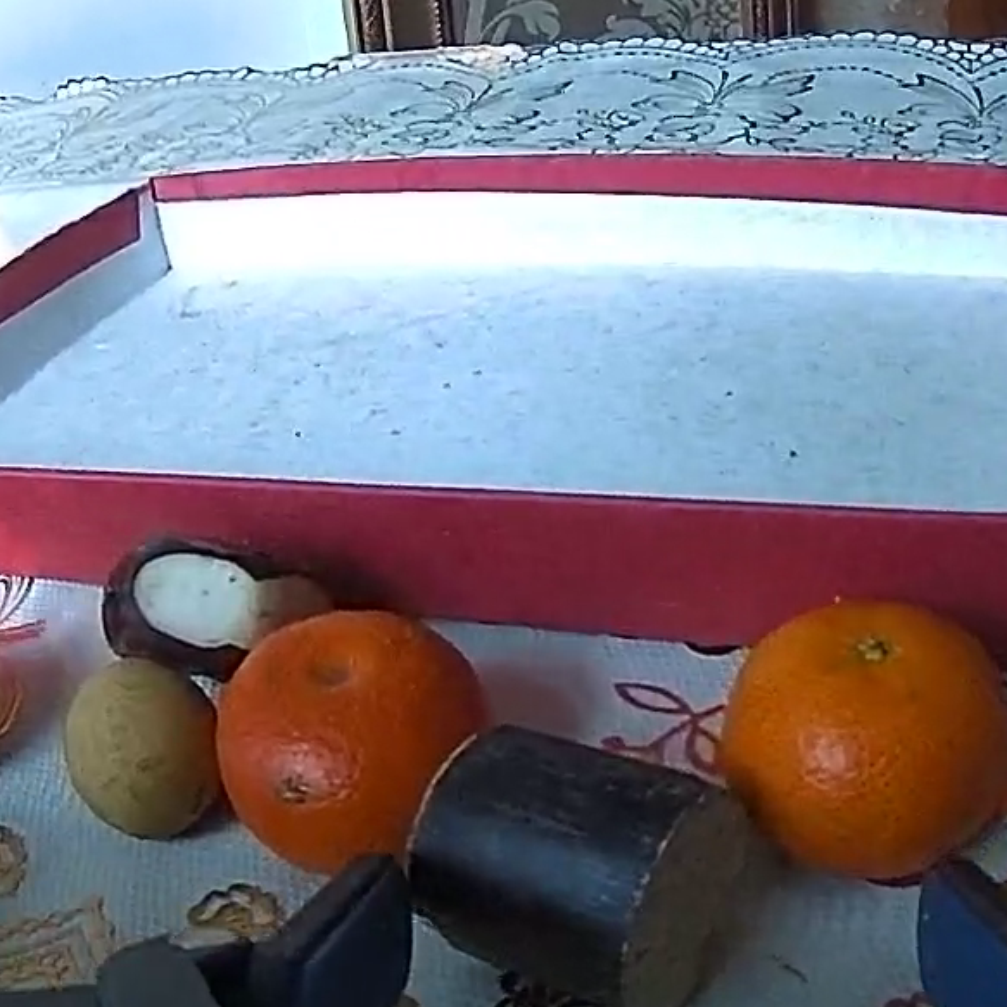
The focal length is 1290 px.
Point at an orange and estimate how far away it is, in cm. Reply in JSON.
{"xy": [337, 722], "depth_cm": 18.2}
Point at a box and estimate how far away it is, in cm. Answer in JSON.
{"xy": [702, 403], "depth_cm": 30.7}
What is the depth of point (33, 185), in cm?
53.5
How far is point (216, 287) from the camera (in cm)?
40.3
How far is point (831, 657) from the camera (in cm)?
18.1
